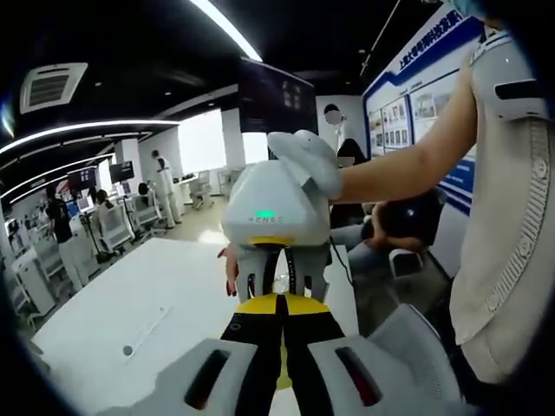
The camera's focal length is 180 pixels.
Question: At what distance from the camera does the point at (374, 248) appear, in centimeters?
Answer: roughly 98.4 centimeters

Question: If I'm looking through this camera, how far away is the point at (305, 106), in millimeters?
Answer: roughly 937 millimeters

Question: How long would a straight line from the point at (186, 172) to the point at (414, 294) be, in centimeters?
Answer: roughly 600.8 centimeters

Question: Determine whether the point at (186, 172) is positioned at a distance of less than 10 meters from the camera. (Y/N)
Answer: Y

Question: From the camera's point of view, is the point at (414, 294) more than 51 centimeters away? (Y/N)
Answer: Y

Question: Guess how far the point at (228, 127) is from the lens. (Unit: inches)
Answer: roughly 183.6 inches

